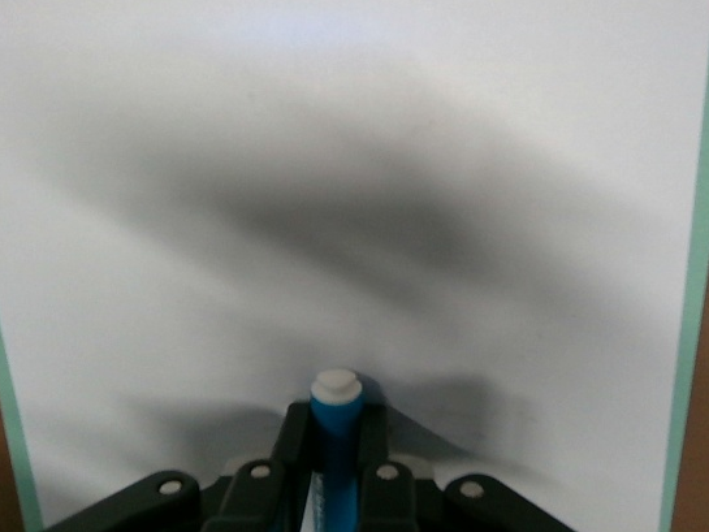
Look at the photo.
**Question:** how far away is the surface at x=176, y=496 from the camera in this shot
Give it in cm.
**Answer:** 11.0 centimeters

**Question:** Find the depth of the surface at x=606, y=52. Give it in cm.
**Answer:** 13.2 centimeters

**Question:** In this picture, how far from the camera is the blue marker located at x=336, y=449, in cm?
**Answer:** 15.1 centimeters

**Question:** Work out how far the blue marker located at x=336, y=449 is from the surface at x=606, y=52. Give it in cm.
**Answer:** 13.6 centimeters

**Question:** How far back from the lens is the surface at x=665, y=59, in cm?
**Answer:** 13.1 centimeters

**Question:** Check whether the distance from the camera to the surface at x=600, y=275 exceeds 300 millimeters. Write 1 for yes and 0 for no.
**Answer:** 0

